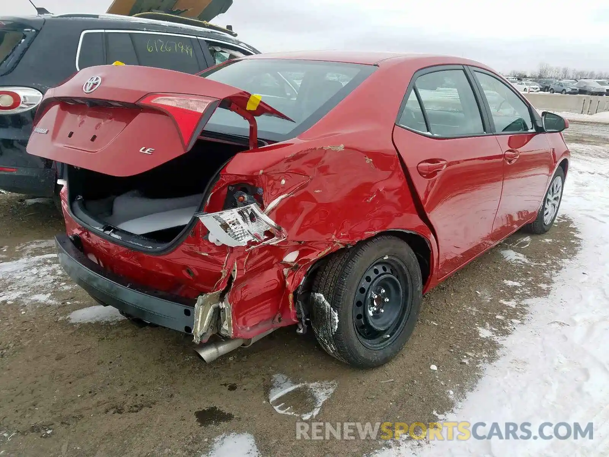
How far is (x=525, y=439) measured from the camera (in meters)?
2.07

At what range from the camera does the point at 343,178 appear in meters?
2.02

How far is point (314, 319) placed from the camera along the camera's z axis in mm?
2244

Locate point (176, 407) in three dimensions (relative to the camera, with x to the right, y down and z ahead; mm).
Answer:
(-630, 881, 2221)

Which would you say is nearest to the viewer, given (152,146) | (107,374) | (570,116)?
(152,146)

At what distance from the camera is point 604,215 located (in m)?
5.38

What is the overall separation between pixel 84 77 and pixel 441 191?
1927 mm

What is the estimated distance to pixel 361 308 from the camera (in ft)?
7.75

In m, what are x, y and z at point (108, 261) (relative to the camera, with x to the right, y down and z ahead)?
(-1.00, 0.17, 2.30)

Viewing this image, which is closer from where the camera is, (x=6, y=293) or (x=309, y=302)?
(x=309, y=302)

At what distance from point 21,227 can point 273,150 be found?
379cm

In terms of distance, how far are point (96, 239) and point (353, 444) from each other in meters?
1.59

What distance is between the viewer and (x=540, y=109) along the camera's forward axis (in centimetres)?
2192

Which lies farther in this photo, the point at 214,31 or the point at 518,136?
the point at 214,31

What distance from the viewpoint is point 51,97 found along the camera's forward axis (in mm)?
2209

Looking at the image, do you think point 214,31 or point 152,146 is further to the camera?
point 214,31

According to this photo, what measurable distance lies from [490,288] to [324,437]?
2.10 metres

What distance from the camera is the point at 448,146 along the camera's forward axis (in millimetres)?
2627

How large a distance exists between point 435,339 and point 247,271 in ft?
5.11

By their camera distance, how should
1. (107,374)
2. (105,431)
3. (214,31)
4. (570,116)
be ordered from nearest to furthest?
(105,431) < (107,374) < (214,31) < (570,116)

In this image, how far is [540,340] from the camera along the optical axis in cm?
283

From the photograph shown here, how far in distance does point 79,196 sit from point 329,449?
1897 mm

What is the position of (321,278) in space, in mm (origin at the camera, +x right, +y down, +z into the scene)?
(85, 245, 2205)
